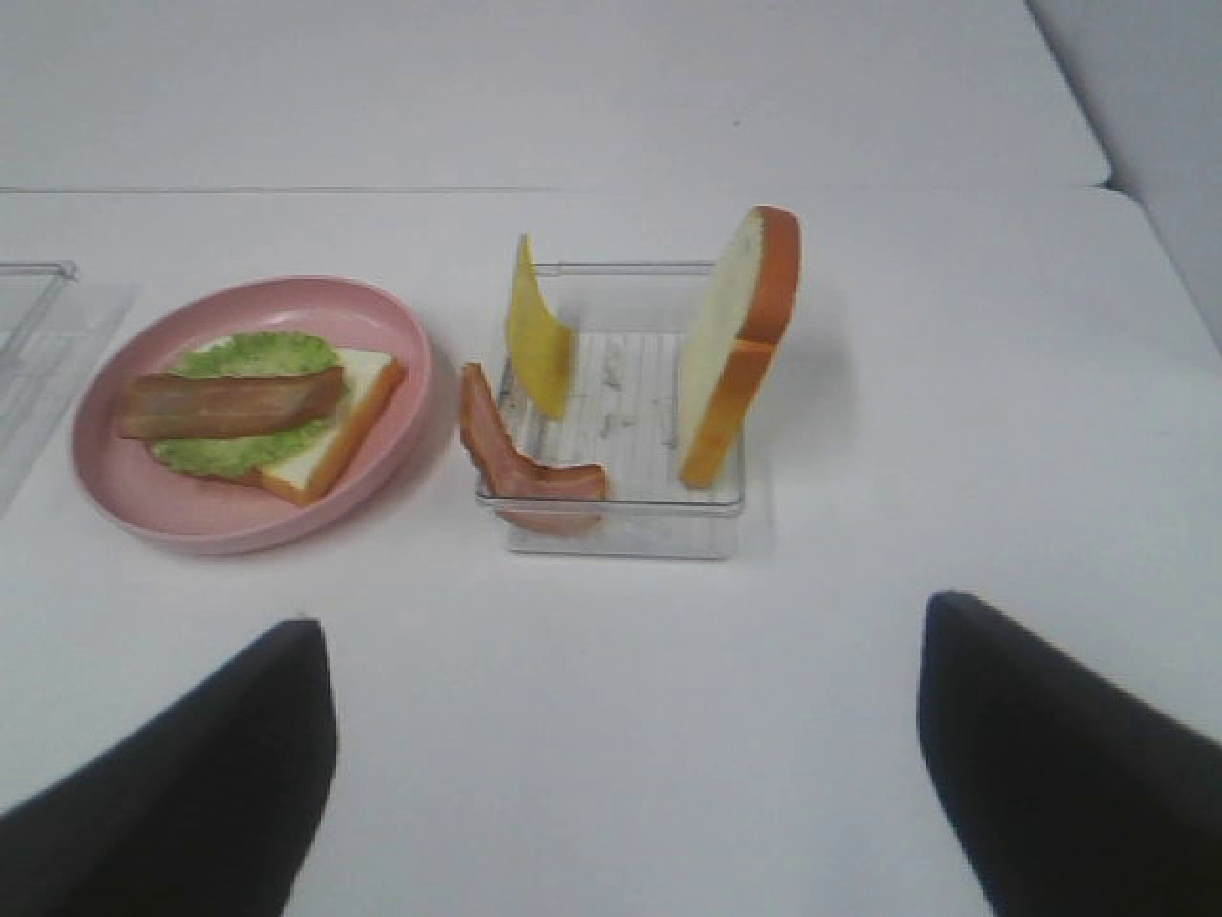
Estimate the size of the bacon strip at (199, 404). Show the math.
Real size ≈ 12.3 cm
Opposite edges: (120, 408), (339, 399)
Size in the image = sqrt((339 - 120)^2 + (408 - 399)^2) = 219 px
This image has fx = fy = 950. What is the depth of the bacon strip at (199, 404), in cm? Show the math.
Depth = focal length * real size / size in the image = 950 * 12.3 / 219 = 53.4 cm
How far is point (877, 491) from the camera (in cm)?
50.7
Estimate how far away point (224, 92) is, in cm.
84.8
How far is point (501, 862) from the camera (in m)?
0.394
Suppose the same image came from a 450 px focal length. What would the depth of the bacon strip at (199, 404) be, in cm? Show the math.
Depth = focal length * real size / size in the image = 450 * 12.3 / 219 = 25.3 cm
